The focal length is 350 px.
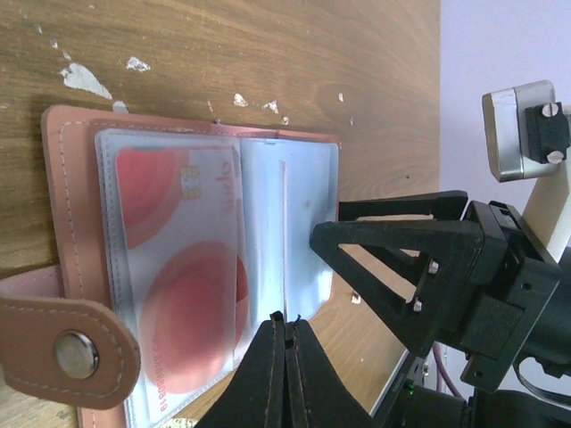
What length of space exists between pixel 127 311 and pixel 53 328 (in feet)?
0.123

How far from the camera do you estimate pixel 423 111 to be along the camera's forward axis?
42.9 centimetres

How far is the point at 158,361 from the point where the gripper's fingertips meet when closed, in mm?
45

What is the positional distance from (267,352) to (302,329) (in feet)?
0.045

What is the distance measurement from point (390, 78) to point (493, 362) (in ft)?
0.844

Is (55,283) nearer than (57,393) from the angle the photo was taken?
No

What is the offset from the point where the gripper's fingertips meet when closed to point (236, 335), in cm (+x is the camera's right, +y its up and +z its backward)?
(-2.0, -1.4, -4.8)

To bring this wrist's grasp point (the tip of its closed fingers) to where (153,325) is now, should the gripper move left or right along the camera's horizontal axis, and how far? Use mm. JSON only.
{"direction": "left", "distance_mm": 41}

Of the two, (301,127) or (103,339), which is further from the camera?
(301,127)

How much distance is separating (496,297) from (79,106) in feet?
0.533

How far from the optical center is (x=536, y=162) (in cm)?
14.7

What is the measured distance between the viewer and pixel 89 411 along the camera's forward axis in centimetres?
10.0

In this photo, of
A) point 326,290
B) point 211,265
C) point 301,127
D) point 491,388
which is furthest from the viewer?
point 326,290

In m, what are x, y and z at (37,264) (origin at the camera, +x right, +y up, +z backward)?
(-0.065, -0.012, -0.090)

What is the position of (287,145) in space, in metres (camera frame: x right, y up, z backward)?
(0.002, 0.034, -0.165)

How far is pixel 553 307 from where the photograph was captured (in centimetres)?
15.1

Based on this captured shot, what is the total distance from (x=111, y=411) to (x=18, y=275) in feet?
0.161

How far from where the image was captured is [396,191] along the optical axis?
1.145 feet

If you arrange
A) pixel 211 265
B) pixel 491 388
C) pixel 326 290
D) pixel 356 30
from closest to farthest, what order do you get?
pixel 211 265, pixel 491 388, pixel 326 290, pixel 356 30

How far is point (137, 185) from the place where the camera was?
3.99 inches

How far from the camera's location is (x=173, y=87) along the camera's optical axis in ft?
0.405

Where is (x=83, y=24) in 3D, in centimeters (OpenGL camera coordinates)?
(-5.6, 5.4, -9.7)

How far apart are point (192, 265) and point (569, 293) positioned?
6.27 inches

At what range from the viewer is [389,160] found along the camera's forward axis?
0.326m

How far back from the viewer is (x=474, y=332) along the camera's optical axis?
0.146 metres

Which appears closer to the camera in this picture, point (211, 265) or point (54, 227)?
point (54, 227)

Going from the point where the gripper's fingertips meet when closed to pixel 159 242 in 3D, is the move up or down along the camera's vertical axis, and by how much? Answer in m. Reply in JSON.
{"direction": "up", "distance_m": 0.027}
